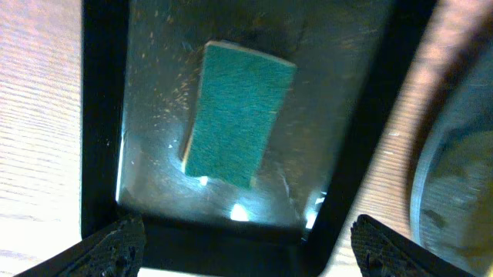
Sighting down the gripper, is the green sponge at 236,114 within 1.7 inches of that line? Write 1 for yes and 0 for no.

1

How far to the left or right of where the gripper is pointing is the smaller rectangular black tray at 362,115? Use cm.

It's 8.5 centimetres to the right.

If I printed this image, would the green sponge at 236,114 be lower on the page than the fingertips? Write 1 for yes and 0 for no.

0.

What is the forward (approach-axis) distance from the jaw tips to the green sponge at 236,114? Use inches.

About 3.1 inches along the axis.

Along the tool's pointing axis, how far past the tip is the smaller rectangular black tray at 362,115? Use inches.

About 4.0 inches.

